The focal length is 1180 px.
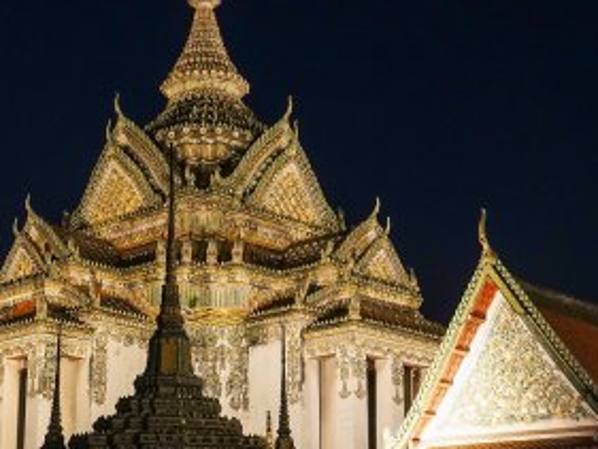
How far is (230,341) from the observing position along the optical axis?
3038 centimetres

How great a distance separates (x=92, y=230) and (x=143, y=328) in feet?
15.7

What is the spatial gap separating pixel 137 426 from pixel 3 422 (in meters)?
15.6

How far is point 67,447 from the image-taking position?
15.6m

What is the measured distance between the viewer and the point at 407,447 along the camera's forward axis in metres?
19.1

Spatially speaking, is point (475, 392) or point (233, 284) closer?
point (475, 392)

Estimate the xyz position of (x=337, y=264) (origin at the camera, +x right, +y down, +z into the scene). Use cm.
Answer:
(96, 104, 3034)

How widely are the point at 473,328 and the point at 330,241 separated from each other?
12.6m

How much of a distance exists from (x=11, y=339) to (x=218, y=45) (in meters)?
13.3

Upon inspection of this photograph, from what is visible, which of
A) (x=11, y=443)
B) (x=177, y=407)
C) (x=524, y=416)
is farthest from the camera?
(x=11, y=443)

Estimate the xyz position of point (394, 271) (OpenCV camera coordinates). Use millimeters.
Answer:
(2574, 1285, 32415)

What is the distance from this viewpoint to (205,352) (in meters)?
30.3

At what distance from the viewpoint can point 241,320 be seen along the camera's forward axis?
30483 millimetres

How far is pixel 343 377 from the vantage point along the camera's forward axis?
29.1 meters

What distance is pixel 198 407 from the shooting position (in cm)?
1516

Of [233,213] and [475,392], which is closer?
[475,392]

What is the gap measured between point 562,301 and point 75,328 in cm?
1372

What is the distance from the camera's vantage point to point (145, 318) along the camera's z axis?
101 ft

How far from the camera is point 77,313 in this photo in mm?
29502

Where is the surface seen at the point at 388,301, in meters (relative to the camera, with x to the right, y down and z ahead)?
(2.28, 1.99, 30.74)

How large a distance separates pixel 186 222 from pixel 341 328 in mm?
5729

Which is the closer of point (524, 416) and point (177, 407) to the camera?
point (177, 407)

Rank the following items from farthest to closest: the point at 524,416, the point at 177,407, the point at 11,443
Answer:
the point at 11,443, the point at 524,416, the point at 177,407
